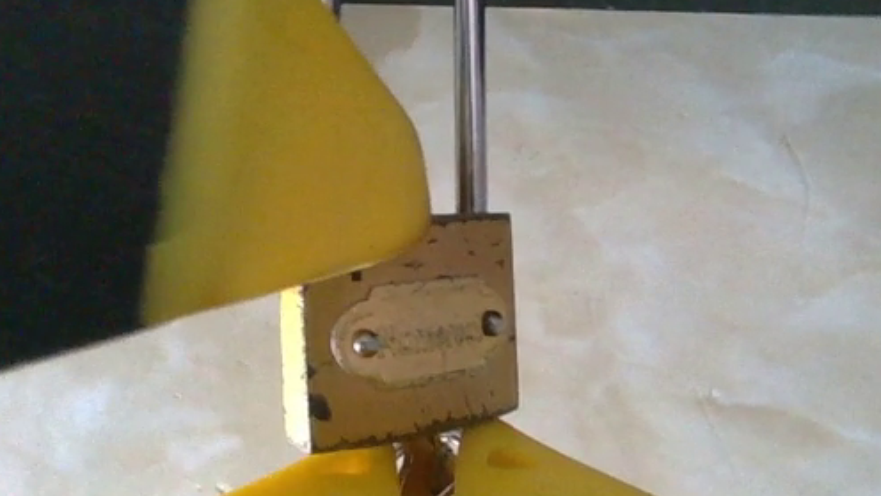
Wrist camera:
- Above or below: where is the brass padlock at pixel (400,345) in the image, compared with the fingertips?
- above
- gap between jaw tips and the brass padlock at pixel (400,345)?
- 0.9 in
